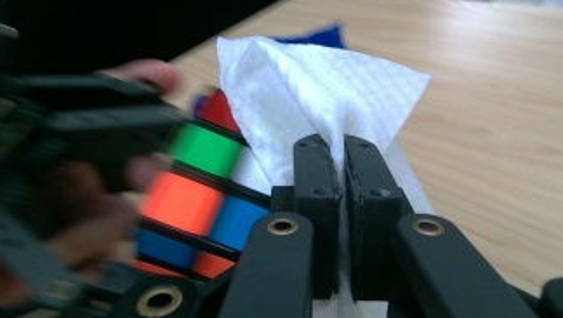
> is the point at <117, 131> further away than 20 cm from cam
no
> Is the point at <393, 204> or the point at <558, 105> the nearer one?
the point at <393, 204>
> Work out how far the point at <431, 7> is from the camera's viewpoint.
47.6 cm
